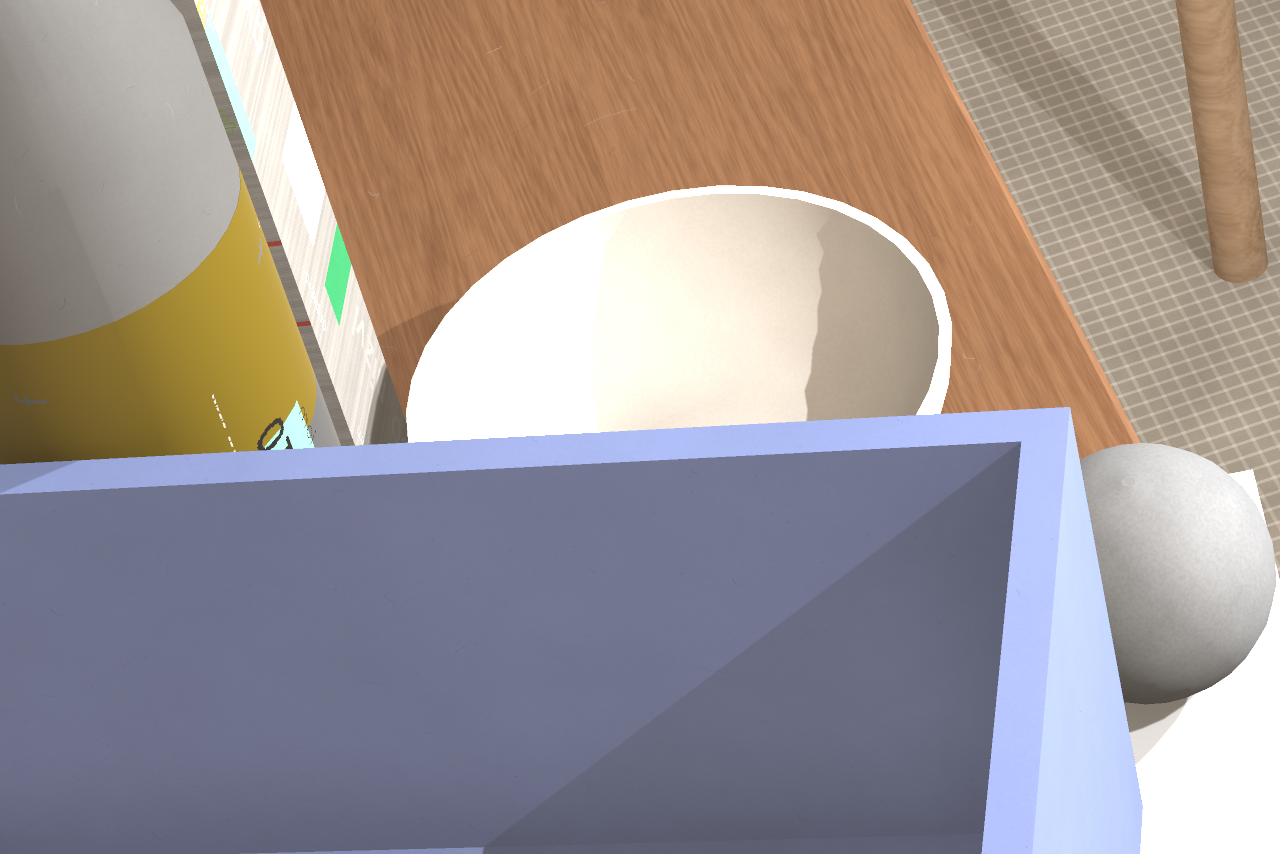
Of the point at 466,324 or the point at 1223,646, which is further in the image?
the point at 466,324

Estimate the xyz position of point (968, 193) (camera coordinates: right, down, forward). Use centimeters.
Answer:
(8.5, -6.0, 98.0)

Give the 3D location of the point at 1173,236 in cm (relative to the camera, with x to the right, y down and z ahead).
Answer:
(27.9, -10.0, 198.9)

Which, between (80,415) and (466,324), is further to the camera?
(466,324)

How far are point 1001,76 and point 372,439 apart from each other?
4.099 feet

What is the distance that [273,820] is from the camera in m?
0.848

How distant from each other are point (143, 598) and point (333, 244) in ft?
0.413

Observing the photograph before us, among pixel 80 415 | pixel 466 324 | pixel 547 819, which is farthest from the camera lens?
pixel 466 324

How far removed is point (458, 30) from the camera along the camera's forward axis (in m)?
1.077

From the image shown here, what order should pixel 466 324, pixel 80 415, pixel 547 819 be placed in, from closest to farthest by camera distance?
pixel 80 415, pixel 547 819, pixel 466 324

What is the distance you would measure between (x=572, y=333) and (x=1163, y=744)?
0.195 m

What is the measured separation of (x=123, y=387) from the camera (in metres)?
0.780

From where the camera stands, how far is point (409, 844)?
84.7 cm

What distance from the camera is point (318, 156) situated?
1.048 metres

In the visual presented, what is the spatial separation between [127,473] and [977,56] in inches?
55.12

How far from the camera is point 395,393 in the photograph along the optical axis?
0.935 metres

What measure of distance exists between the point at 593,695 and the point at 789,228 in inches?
6.76

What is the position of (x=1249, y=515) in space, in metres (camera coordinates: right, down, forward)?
(0.130, 0.019, 0.813)

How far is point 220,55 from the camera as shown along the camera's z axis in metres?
0.820

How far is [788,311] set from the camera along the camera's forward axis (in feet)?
3.067

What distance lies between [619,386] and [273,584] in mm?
169

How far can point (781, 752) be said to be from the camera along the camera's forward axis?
2.650 ft
